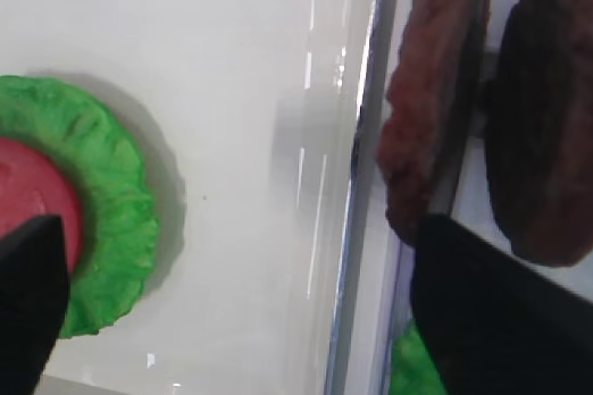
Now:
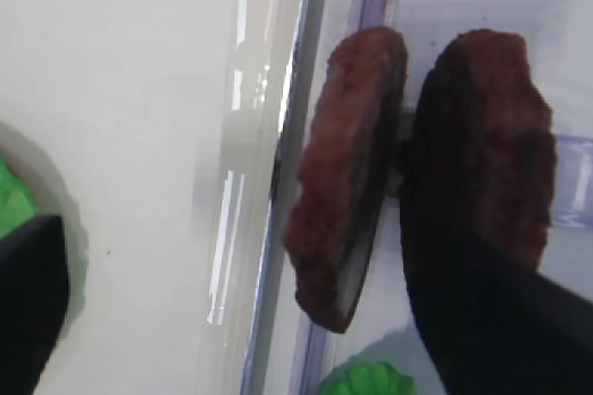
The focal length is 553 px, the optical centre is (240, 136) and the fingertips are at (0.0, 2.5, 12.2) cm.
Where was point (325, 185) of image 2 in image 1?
[414, 101]
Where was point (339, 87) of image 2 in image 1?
[425, 12]
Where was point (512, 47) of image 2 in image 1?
out of view
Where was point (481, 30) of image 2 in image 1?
out of view
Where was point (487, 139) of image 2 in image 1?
[574, 49]
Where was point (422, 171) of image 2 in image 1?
[507, 104]
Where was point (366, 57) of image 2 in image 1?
out of view
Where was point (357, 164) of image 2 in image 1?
[445, 81]
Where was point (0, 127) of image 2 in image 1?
[104, 85]
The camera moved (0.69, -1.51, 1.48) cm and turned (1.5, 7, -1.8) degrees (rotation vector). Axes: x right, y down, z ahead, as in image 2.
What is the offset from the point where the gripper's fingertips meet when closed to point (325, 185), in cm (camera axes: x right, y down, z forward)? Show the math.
Same point in image 1: (414, 101)
Lens distortion: small
With the camera's turn undone = (414, 101) rotated by (-1.5, -7, 1.8) degrees = (343, 121)
Shift in y = 121 - 185 = -64 px
Pixels from centre = 121 - 136 = -15 px
Depth = (focal length · move down - pixels from centre · move ahead) / shift = (553 · (-1.51) - (-15) · 1.48) / (-64) = (-835.03 - (-22.2)) / (-64) = -812.83 / (-64) = 12.7 cm
Right of the camera = (x - centre x) · depth / focal length = (325 - 240) · 12.7 / 553 = 2.0 cm
Down from the camera = (y - centre y) · depth / focal length = (185 - 136) · 12.7 / 553 = 1.1 cm
From the fingertips = (right, down, depth) - fingertips = (2.0, 1.1, 12.7) - (0.0, 2.5, 12.2) = (2.0, -1.4, 0.5) cm
Between the fingers? maybe
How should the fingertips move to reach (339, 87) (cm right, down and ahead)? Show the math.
Same point in image 1: (425, 12)
Lens distortion: small
With the camera's turn undone = (425, 12) rotated by (-1.5, -7, 1.8) degrees = (355, 36)
Shift in y = 36 - 87 = -51 px
Pixels from centre = 36 - 136 = -100 px
Depth = (focal length · move down - pixels from centre · move ahead) / shift = (553 · (-1.51) - (-100) · 1.48) / (-51) = (-835.03 - (-148)) / (-51) = -687.03 / (-51) = 13.5 cm
Right of the camera = (x - centre x) · depth / focal length = (339 - 240) · 13.5 / 553 = 2.4 cm
Down from the camera = (y - centre y) · depth / focal length = (87 - 136) · 13.5 / 553 = -1.2 cm
From the fingertips = (right, down, depth) - fingertips = (2.4, -1.2, 13.5) - (0.0, 2.5, 12.2) = (2.4, -3.7, 1.3) cm
Between the fingers? no
